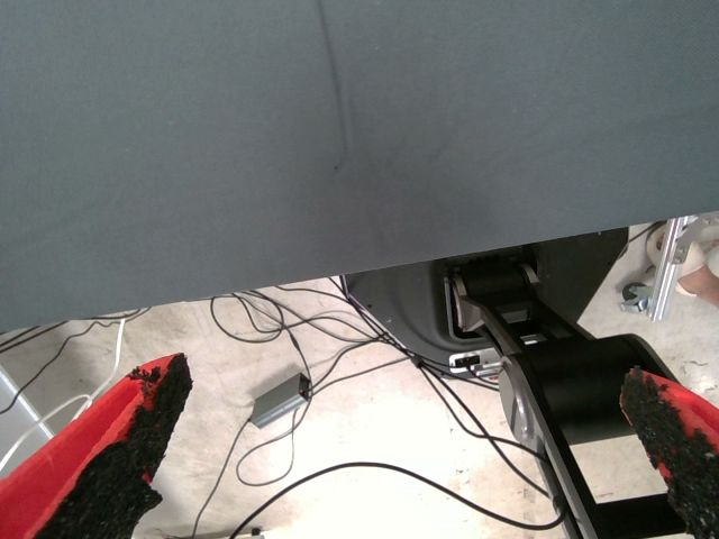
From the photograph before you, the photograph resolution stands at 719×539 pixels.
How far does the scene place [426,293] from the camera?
950 millimetres

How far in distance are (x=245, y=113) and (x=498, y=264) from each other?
713 millimetres

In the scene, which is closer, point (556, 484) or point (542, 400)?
point (542, 400)

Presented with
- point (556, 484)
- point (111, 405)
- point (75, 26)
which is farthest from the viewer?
point (556, 484)

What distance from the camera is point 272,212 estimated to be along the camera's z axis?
0.820 ft

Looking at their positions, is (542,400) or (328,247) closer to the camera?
(328,247)

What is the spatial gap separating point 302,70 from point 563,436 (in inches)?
14.72

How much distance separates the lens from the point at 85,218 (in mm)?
245

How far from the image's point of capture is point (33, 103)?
0.213 metres

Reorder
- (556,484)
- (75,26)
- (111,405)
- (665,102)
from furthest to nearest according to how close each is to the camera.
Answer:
(556,484)
(665,102)
(75,26)
(111,405)

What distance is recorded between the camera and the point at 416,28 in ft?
0.680

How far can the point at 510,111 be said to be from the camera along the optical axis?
22.9 cm

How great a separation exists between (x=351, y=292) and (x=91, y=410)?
2.975 ft

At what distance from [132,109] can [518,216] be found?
0.217 metres

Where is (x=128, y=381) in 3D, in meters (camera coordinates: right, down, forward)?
(-0.044, 0.019, 0.080)

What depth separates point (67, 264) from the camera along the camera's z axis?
259 mm

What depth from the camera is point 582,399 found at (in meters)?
0.394

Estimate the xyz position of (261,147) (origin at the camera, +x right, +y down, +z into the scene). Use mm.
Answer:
(-56, -67, 231)

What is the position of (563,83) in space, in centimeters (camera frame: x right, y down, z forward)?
(10.1, -9.8, 22.3)

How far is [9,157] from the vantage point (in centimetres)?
22.6

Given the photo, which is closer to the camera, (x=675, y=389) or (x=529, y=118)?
(x=675, y=389)

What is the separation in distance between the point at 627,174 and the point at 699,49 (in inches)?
2.60

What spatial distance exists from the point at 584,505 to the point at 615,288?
2.580ft
